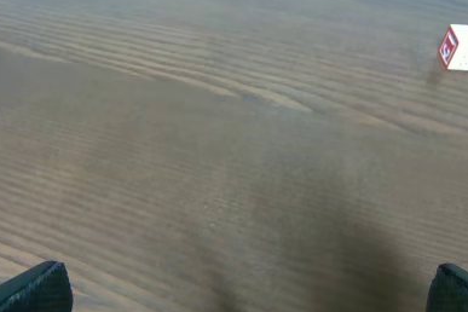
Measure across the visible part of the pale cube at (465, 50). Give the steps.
Real span ~ 4.0 cm
Edges: (465, 70), (467, 24)
Span in the image = sqrt((467 - 465)**2 + (70 - 24)**2) = 46 px
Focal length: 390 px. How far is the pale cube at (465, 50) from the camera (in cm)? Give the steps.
Distance = focal length * real span / span in the image = 390 * 4.0 / 46 = 33.9 cm
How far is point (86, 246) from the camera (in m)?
0.231
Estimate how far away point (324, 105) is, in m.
0.317
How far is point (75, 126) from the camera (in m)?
0.294
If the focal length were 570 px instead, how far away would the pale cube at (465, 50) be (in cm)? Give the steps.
Distance = focal length * real span / span in the image = 570 * 4.0 / 46 = 49.6 cm
